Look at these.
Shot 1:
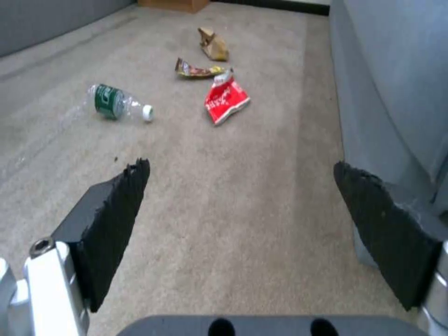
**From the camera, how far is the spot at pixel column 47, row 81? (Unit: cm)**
Somewhere near 77.7 centimeters.

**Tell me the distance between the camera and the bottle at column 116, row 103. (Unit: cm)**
Around 60.6 centimeters.

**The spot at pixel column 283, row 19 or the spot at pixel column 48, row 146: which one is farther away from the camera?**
The spot at pixel column 283, row 19, I'd say.

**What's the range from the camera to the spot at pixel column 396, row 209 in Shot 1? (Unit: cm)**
Maybe 8.5 centimeters.

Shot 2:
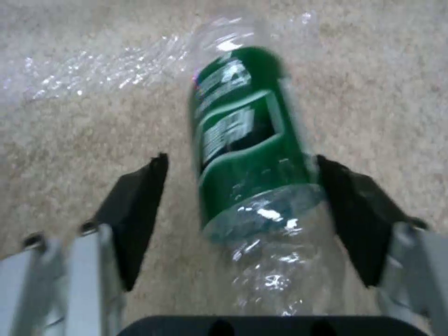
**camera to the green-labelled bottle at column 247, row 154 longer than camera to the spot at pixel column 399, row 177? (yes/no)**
No.

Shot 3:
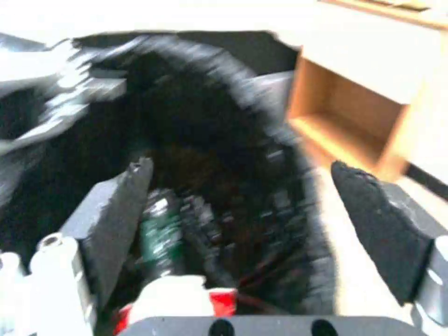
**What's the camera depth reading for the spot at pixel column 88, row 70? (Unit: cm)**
Depth: 20.1 centimeters.

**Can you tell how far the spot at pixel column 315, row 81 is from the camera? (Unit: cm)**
Somewhere near 93.9 centimeters.

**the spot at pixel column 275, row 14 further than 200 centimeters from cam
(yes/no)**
No.

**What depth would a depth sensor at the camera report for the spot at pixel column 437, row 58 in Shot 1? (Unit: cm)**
Approximately 23.1 centimeters.

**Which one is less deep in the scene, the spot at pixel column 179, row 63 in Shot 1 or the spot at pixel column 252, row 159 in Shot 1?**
The spot at pixel column 252, row 159 in Shot 1 is nearer.

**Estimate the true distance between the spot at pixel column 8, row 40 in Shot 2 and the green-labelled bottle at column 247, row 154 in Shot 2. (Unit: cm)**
Straight line: 28.2 centimeters.

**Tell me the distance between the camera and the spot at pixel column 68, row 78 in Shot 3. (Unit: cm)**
It's about 19.3 centimeters away.

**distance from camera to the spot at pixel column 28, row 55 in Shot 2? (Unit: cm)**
Looks like 21.6 centimeters.

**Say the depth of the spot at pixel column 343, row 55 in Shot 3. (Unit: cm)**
About 73.3 centimeters.

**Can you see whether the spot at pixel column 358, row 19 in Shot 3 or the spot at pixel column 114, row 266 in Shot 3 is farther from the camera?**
The spot at pixel column 358, row 19 in Shot 3, by depth.

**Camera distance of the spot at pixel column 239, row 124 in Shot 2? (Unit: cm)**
The depth is 8.9 centimeters.

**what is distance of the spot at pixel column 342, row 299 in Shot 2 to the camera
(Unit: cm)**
Estimated at 11.7 centimeters.

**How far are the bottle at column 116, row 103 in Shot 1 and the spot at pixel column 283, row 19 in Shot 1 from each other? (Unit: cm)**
Roughly 116.9 centimeters in a straight line.

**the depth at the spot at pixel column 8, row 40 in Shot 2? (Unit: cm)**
Its depth is about 22.7 centimeters.

